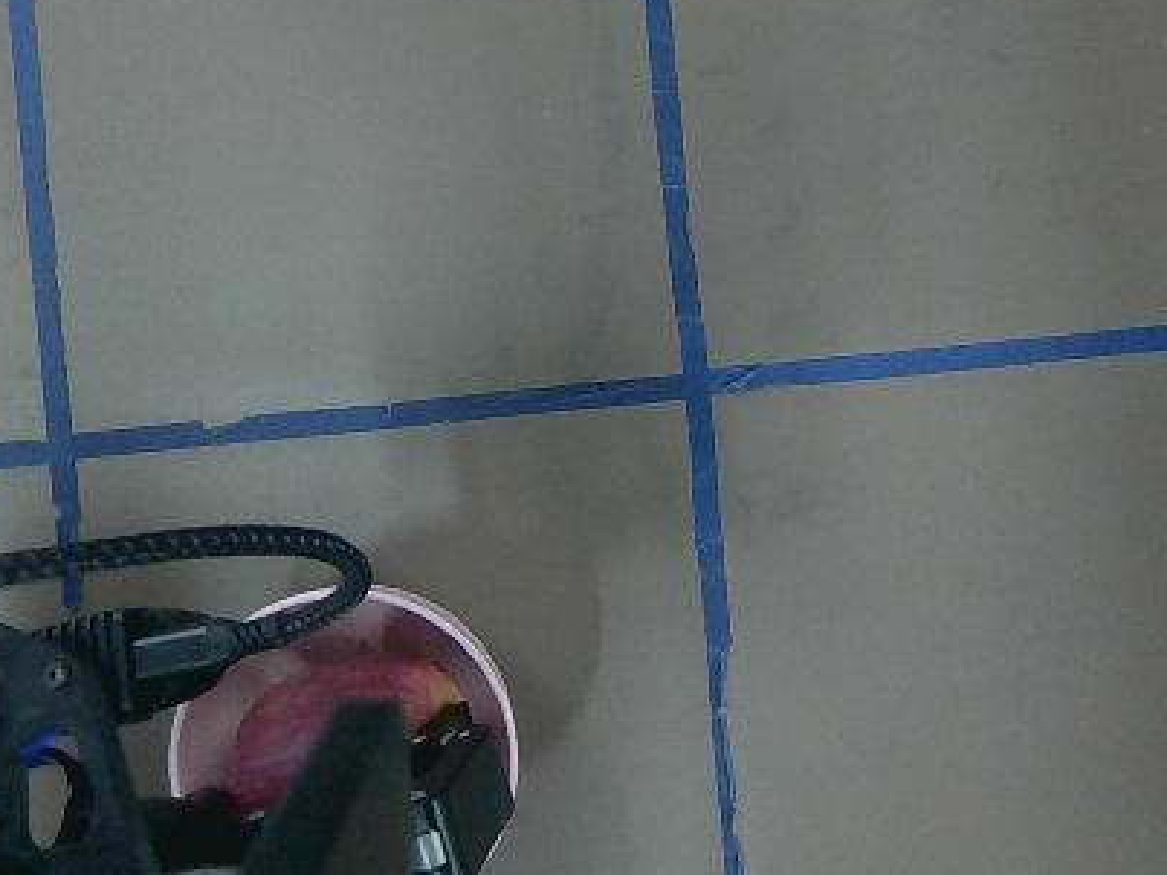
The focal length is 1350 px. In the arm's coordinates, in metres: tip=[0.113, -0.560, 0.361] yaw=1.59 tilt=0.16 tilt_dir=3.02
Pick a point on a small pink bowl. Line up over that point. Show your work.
Small pink bowl: at (392, 618)
Going straight down, the gripper lands at: (729, 439)
Gap right in the picture ≈ -0.124 m
Gap up in the picture ≈ -0.061 m
Picture right, in the arm's axes = (cos(yaw), sin(yaw)) = (cos(1.59), sin(1.59)) = (-0.019, 1.000)
Picture up, in the arm's axes = (-sin(yaw), cos(yaw)) = (-1.000, -0.019)
Move = gap right · picture right + gap up · picture up = -0.124 · (-0.019, 1.000) + (-0.061) · (-1.000, -0.019) = (0.063, -0.123) m
Target = tip + move = (0.113, -0.560) + (0.063, -0.123) = (0.176, -0.683) m
Length of the move = √(0.063² + (-0.123)²) = 0.138 m
Lined up before the move (within 0.02 m)? 0.138 ≥ 0.02, so no
